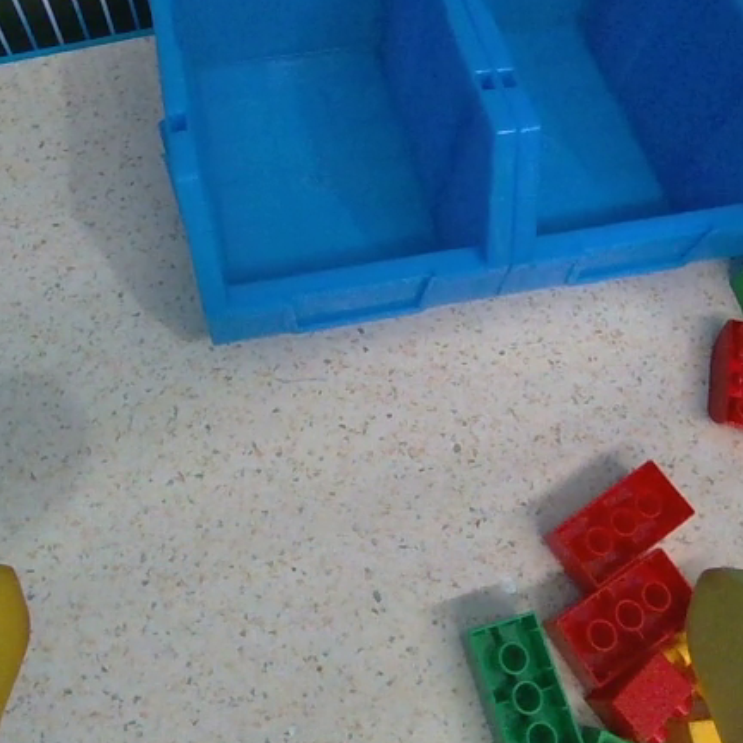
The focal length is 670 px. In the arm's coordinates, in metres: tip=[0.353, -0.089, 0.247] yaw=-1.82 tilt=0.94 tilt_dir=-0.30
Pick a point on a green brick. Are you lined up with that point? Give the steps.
Green brick: pixel (525, 692)
Going straight down, the gripper lands at: (322, 668)
Error right in the image ~ 0.088 m
Error up in the image ~ -0.010 m
Image right, in the arm's axes = (cos(yaw), sin(yaw)) = (cos(-1.82), sin(-1.82)) = (-0.247, -0.969)
Image up, in the arm's axes = (-sin(yaw), cos(yaw)) = (0.969, -0.247)
Move = error right * image right + error up * image up = 0.088 * (-0.247, -0.969) + (-0.010) * (0.969, -0.247) = (-0.031, -0.083) m
New position = tip + move = (0.353, -0.089) + (-0.031, -0.083) = (0.322, -0.172) m
Length of the move = sqrt((-0.031)**2 + (-0.083)**2) = 0.089 m
Lined up (within 0.02 m)? 0.089 >= 0.02, so no
